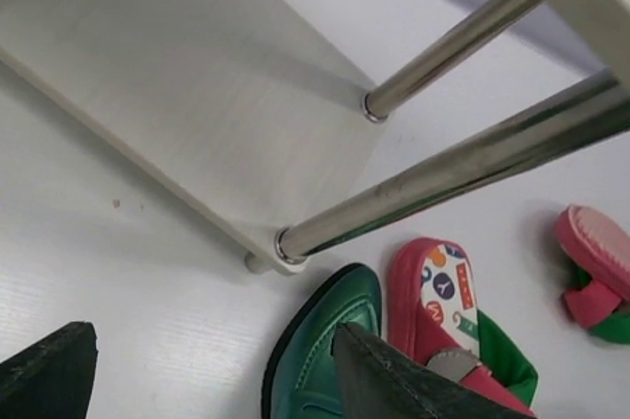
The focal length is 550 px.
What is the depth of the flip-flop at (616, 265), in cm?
61.1
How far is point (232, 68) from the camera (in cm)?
42.9
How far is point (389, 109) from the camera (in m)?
0.462
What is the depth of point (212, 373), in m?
0.447
